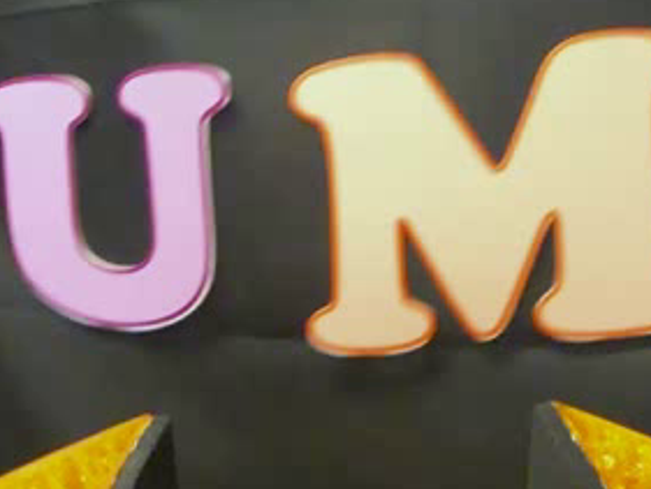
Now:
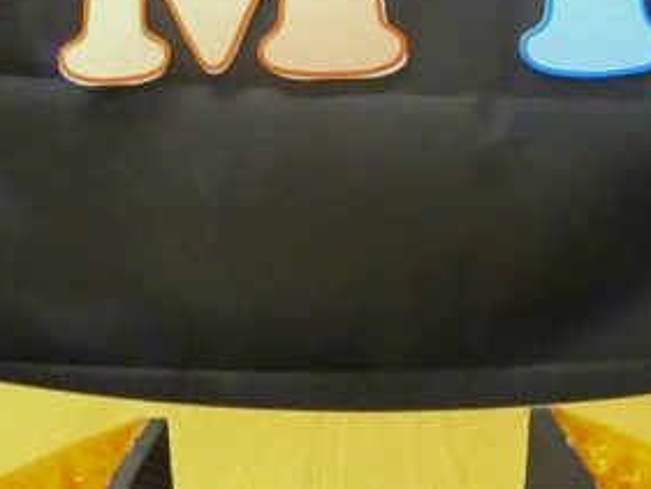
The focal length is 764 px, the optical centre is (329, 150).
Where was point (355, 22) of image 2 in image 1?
[644, 274]
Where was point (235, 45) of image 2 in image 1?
[508, 309]
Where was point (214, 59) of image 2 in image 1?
[485, 325]
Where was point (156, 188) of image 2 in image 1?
[430, 460]
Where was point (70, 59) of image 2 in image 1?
[321, 328]
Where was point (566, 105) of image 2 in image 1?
out of view
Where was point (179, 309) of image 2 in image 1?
out of view
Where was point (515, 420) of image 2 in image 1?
out of view
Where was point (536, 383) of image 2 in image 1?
out of view
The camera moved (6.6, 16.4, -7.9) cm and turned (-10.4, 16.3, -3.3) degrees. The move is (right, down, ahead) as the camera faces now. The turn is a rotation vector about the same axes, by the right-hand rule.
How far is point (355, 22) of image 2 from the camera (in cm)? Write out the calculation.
Match in image 1: (644, 274)
Lens distortion: too large to triangulate
Depth by eye ≈ 77.7 cm
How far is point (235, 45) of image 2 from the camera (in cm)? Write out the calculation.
Match in image 1: (508, 309)
Lens distortion: too large to triangulate
Depth by eye ≈ 77.9 cm
